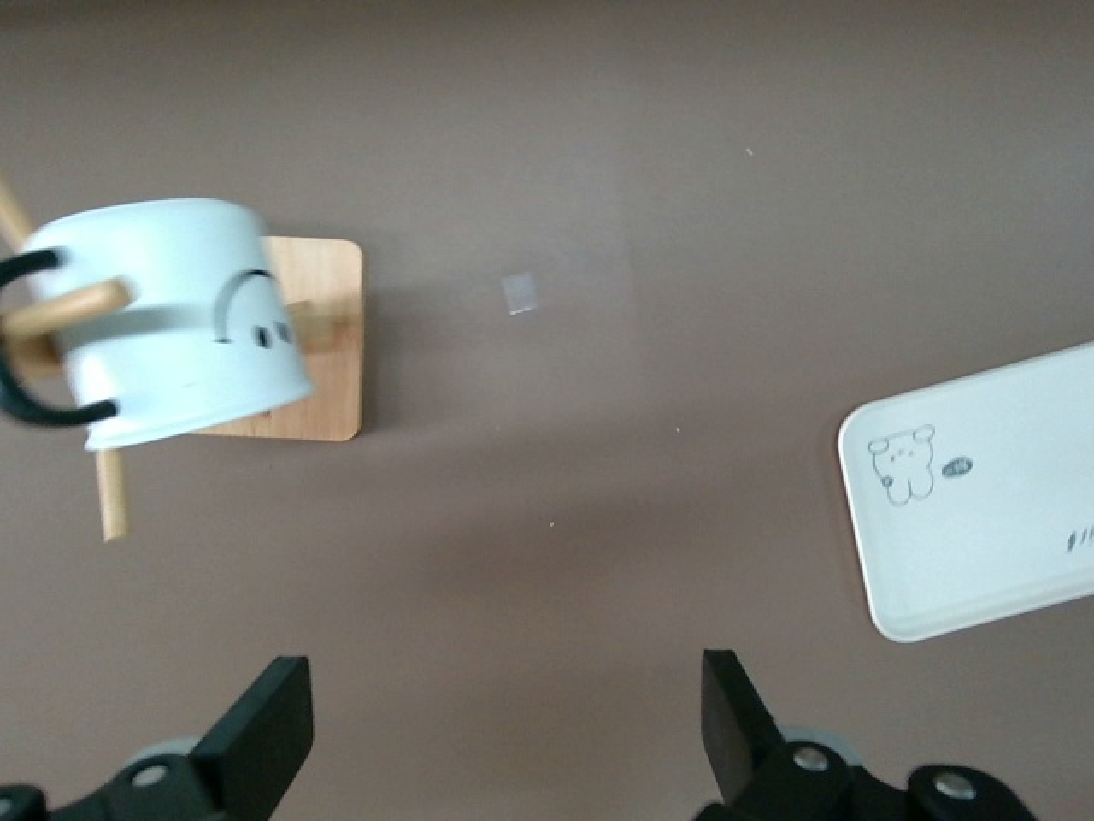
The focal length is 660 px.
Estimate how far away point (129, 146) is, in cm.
51.4
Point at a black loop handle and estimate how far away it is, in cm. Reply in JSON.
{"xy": [17, 402], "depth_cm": 22.8}
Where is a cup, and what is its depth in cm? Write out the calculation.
Position in the image: (199, 354)
Endpoints: (109, 207), (166, 436)
Size in pixels = sqrt((166 - 109)^2 + (436 - 207)^2) = 236 px
True size: about 9.0 cm
Depth = focal length * true size / size in pixels = 660 * 9.0 / 236 = 25.2 cm
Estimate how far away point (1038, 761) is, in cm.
61.5
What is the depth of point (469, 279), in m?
0.538
